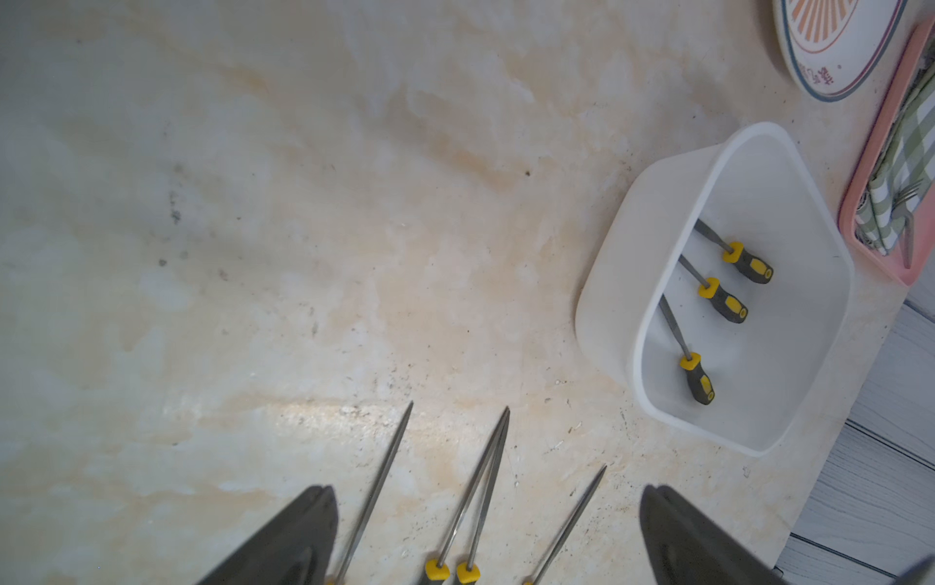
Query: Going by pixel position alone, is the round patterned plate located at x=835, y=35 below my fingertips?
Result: No.
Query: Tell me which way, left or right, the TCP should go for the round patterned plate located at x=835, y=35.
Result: Right.
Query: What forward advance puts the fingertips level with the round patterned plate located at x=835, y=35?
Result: 10.2 inches.
